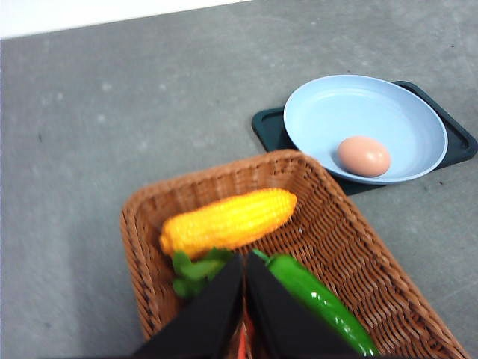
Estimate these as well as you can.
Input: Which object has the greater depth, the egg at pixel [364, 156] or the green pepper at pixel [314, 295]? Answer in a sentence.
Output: Checking the egg at pixel [364, 156] against the green pepper at pixel [314, 295], the farther from the camera turns out to be the egg.
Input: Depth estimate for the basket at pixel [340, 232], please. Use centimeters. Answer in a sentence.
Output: The basket at pixel [340, 232] appears at a camera distance of 31.4 cm.
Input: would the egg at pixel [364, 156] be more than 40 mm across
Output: yes
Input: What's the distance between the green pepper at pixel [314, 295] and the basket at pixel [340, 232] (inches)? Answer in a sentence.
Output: The real-world distance between the green pepper at pixel [314, 295] and the basket at pixel [340, 232] is approximately 2.6 in.
